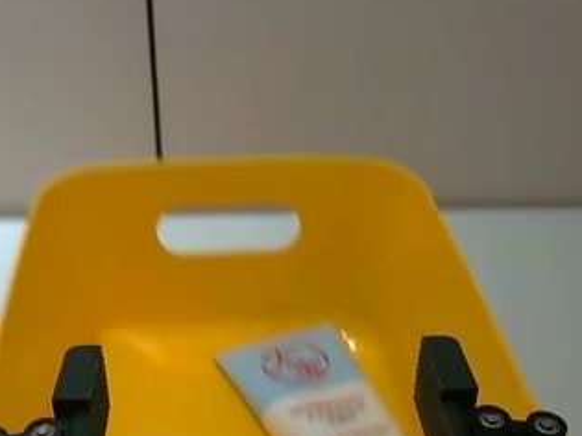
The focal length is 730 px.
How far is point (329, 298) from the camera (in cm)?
43.6
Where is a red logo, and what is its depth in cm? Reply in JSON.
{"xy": [302, 363], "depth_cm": 41.3}
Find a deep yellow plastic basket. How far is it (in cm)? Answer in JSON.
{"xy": [372, 266], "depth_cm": 41.5}
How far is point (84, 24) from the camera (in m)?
0.414
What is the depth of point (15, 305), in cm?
30.2
